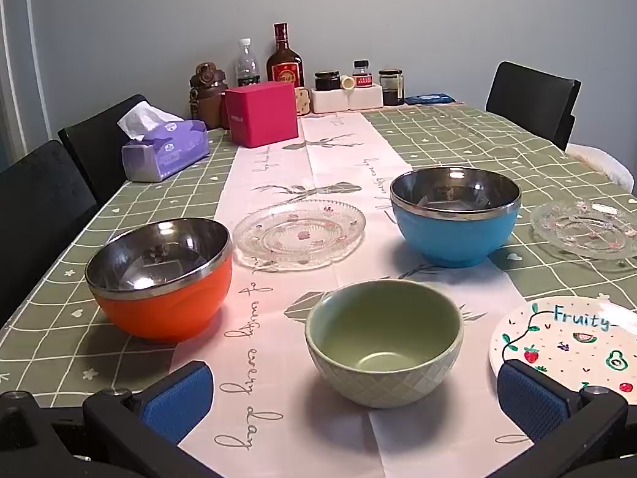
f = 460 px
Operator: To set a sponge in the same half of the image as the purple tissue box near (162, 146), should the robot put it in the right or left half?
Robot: Left.
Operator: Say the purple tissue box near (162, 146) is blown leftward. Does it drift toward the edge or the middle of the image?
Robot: The edge.
